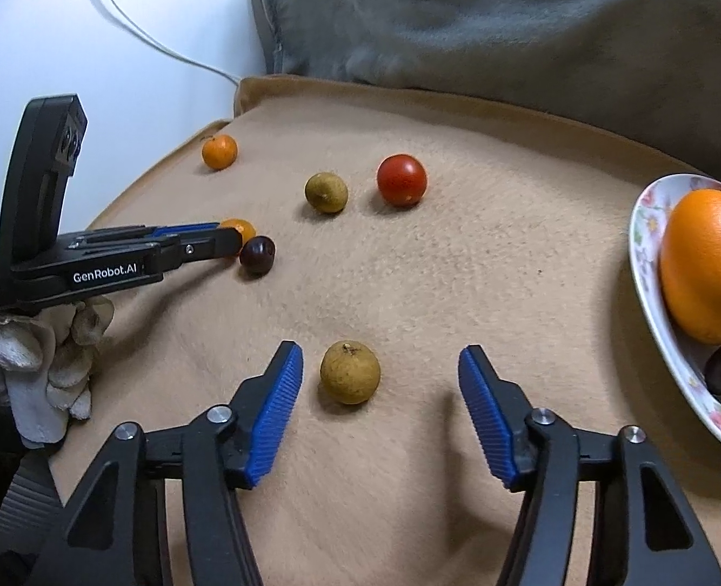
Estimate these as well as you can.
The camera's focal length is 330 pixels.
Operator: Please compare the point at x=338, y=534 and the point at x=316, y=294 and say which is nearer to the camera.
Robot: The point at x=338, y=534.
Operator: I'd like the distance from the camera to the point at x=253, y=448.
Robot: 2.8 in.
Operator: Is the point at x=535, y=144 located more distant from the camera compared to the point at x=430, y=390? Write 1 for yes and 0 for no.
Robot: 1
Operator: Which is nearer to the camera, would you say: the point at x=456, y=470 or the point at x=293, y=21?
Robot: The point at x=456, y=470.
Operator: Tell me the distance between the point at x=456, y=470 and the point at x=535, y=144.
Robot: 8.7 in.
